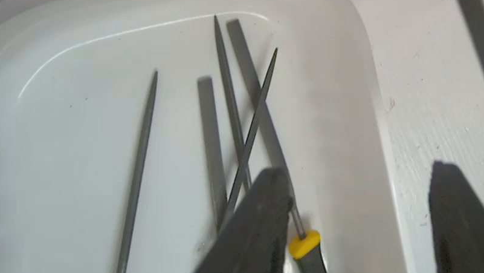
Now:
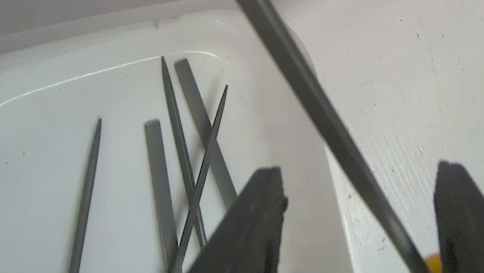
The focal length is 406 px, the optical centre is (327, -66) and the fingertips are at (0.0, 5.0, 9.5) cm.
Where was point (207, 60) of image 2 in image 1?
[258, 22]
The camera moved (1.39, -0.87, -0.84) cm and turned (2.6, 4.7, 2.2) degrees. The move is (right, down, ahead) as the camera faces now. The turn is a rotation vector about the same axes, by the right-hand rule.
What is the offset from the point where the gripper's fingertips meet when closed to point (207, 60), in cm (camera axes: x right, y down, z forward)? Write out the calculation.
Same point in image 1: (258, 22)
Lens distortion: small
With the camera's turn undone = (258, 22) rotated by (-2.6, -4.7, -2.2) degrees = (226, 47)
Parallax in x = 226 − 207 = 19 px
Pixels from centre = 226 − 327 = -101 px
Depth = (focal length × move right − pixels from centre × move ahead) ÷ parallax = (406 × 1.39 − (-101) × (-0.84)) ÷ 19 = (564.34 − 84.84) ÷ 19 = 479.5 ÷ 19 = 25.2 cm
Right of the camera ≈ -7.5 cm
Down from the camera ≈ 7.3 cm
Offset = (right, down, depth) − fingertips = (-7.5, 7.3, 25.2) − (0.0, 5.0, 9.5) = (-7.5, 2.3, 15.7) cm
Between the fingers? no
